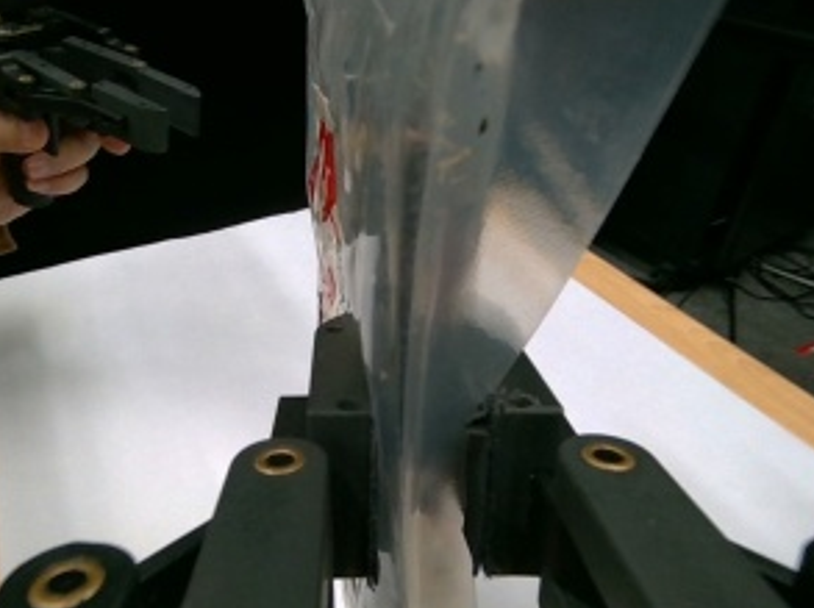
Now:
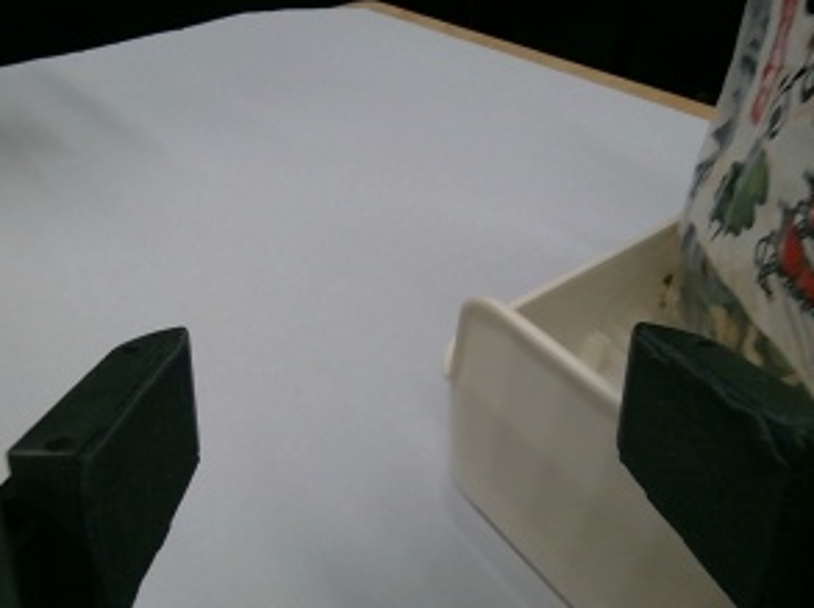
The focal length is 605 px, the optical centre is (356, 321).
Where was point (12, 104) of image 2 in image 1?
[143, 301]
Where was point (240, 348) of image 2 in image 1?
out of view
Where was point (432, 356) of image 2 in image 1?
out of view
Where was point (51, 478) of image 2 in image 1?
on the gripper
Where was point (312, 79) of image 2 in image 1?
hidden
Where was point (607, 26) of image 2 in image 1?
[717, 163]
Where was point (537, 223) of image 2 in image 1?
hidden
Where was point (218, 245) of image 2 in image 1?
hidden
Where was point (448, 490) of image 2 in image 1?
out of view
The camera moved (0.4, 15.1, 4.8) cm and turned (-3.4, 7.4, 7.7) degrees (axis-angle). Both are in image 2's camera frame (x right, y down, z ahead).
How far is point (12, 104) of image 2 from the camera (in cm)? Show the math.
In image 1: (143, 301)
Lens distortion: small
Without the rotation = (143, 301) rotated by (3.4, -7.4, -7.7) degrees = (47, 299)
Disparity in y = 299 − 104 = 195 px
Pixels from centre = 299 − 321 = -22 px
Depth = (focal length × move down − pixels from centre × move ahead) ÷ disparity = (605 × 15.1 − (-22) × 4.8) ÷ 195 = (9135.5 − (-105.6)) ÷ 195 = 9241.1 ÷ 195 = 47.4 cm
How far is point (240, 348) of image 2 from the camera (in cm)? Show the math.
In image 1: out of view, so can't triangulate
Estimated depth ≈ 26.1 cm
